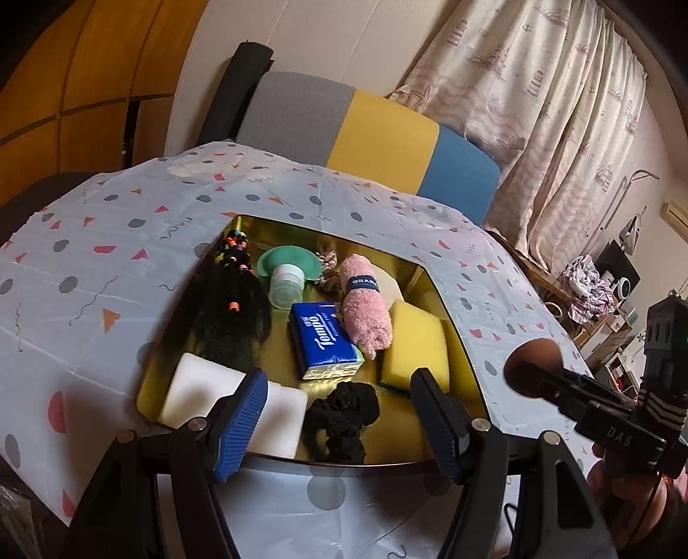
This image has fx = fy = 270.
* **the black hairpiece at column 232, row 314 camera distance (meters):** 0.192
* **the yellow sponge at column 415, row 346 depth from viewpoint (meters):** 0.258
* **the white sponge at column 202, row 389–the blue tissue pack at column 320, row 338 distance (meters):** 0.111
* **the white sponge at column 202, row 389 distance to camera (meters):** 0.156
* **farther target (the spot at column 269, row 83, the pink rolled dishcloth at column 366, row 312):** spot at column 269, row 83
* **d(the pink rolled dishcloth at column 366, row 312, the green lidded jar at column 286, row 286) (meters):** 0.085
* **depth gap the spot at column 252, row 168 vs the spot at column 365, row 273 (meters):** 0.294
